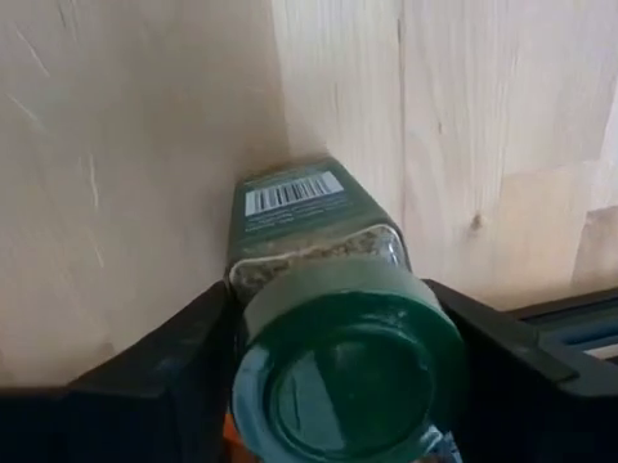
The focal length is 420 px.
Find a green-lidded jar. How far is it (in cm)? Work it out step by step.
Location: (352, 381)
Edge pixels: (242, 359), (465, 359)
Size in the image = 465 - 242 = 223 px
Real size ≈ 4.0 cm
Depth = focal length · real size / size in the image = 420 · 4.0 / 223 = 7.5 cm
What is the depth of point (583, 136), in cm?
18.2
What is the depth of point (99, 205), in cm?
16.2
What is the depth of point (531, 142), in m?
0.179
